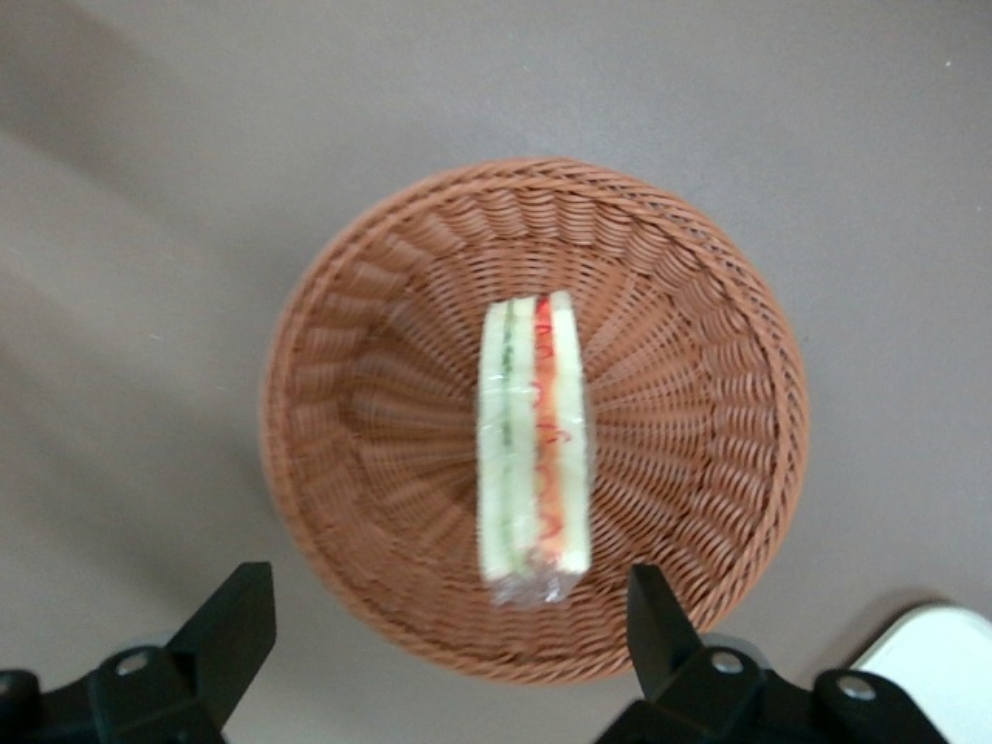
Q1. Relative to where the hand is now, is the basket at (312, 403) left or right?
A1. left

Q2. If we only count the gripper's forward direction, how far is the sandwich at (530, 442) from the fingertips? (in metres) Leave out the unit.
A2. 0.118

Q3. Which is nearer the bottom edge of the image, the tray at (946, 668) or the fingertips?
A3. the tray at (946, 668)

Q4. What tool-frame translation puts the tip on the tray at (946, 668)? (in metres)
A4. 0.298 to the right / 0.167 down / 0.193 forward

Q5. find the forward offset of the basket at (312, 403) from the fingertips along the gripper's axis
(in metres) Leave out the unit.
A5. 0.193

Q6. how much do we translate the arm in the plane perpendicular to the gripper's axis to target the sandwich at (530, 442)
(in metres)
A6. 0.027 to the right / 0.004 up

